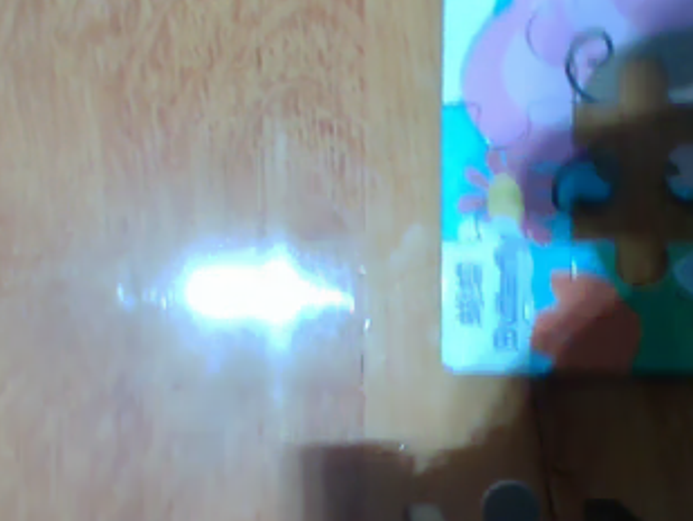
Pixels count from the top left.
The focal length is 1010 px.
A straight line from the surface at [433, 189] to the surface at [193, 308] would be 6.3 centimetres long.
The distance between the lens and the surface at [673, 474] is 23.5 centimetres.
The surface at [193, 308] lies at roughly 24.0 centimetres from the camera.
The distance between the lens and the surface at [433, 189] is 23.7 centimetres.
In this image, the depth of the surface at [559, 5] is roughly 23.4 centimetres.
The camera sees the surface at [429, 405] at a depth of 23.8 centimetres.
